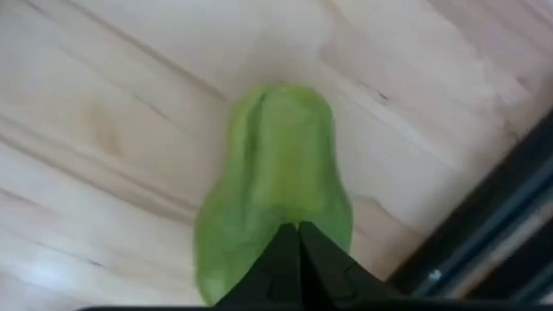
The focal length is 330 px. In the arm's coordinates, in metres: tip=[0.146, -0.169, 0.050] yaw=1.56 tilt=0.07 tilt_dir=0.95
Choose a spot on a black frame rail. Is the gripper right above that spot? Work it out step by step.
Black frame rail: pixel (528, 178)
Spot straight below the gripper: (282, 205)
Offset right in the picture ≈ 0.130 m
Offset up in the picture ≈ -0.005 m, after correcting for the viewing angle (in raw pixels, the point is above the landing spot)
Picture right, in the arm's axes = (cos(yaw), sin(yaw)) = (cos(1.56), sin(1.56)) = (0.011, 1.000)
Picture up, in the arm's axes = (-sin(yaw), cos(yaw)) = (-1.000, 0.011)
Move = offset right × picture right + offset up × picture up = 0.130 × (0.011, 1.000) + (-0.005) × (-1.000, 0.011) = (0.006, 0.130) m
Goal = tip + move = (0.146, -0.169) + (0.006, 0.130) = (0.152, -0.039) m
Length of the move = √(0.006² + 0.130²) = 0.130 m
Lined up (within 0.02 m)? 0.130 ≥ 0.02, so no
